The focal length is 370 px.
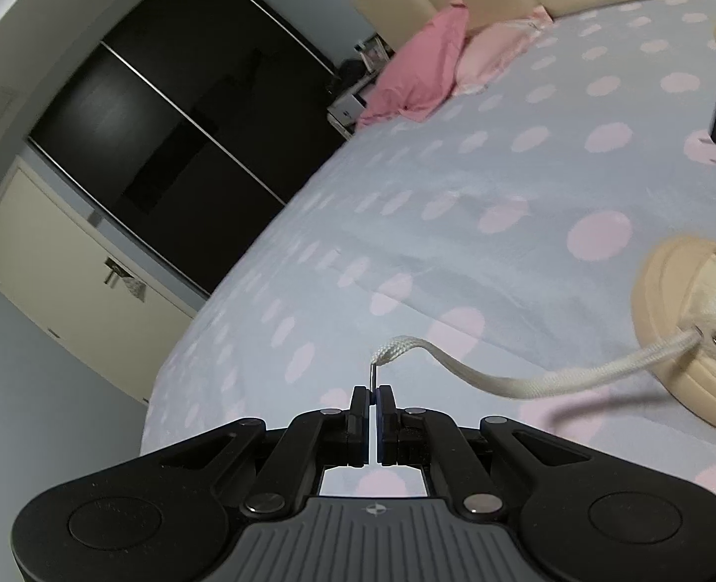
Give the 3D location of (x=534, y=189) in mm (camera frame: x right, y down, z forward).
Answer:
(226, -133, 426)

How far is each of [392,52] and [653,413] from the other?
1953 millimetres

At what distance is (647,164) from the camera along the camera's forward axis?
0.301m

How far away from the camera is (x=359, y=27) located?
5.516 feet

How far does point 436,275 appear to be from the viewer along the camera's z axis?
0.464m

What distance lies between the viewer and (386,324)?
47.3 centimetres

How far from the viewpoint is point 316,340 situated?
1.909 feet

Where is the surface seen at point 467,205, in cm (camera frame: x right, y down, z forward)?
(16.1, -12.8, 51.9)

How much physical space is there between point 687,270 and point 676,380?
0.072 metres

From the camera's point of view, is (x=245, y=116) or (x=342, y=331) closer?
(x=342, y=331)

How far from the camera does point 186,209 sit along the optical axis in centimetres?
218.5

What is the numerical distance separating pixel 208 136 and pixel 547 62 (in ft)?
6.812

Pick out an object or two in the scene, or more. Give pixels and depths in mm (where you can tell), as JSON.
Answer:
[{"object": "dark wardrobe", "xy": [175, 123], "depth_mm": 2009}, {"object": "beige shoe", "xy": [706, 332]}]

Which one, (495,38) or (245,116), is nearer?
(495,38)

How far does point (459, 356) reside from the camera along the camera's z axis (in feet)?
1.144

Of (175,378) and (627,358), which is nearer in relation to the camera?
(627,358)

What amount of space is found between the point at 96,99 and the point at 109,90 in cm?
10.9

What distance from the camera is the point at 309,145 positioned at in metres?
2.327
